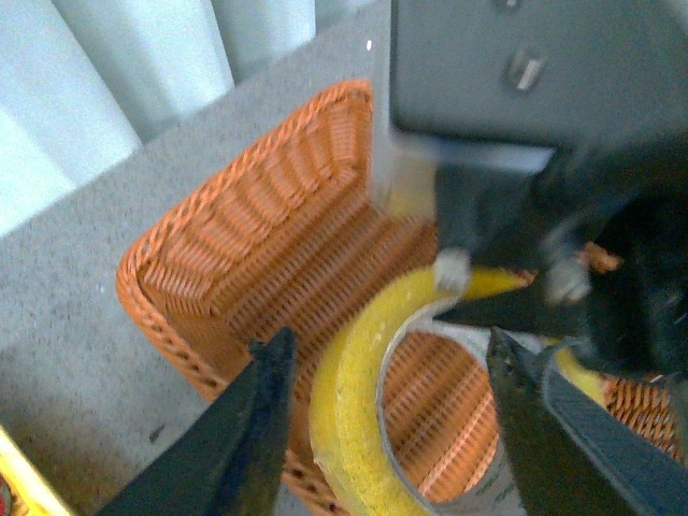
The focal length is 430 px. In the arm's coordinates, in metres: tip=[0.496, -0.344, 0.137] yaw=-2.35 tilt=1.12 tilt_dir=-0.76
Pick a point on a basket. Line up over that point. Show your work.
Basket: at (277, 244)
Where the gripper would land: (374, 405)
Gap right in the image: about -0.062 m
Gap up in the image: about 0.148 m
Image right, in the arm's axes = (cos(yaw), sin(yaw)) = (cos(-2.35), sin(-2.35)) = (-0.703, -0.711)
Image up, in the arm's axes = (-sin(yaw), cos(yaw)) = (0.711, -0.703)
Move = gap right * image right + gap up * image up = -0.062 * (-0.703, -0.711) + 0.148 * (0.711, -0.703) = (0.149, -0.060) m
Goal = tip + move = (0.496, -0.344) + (0.149, -0.060) = (0.645, -0.404) m
Distance to move = sqrt(0.149^2 + (-0.060)^2) = 0.161 m
Lined up before moving (within 0.02 m)? 0.161 >= 0.02, so no
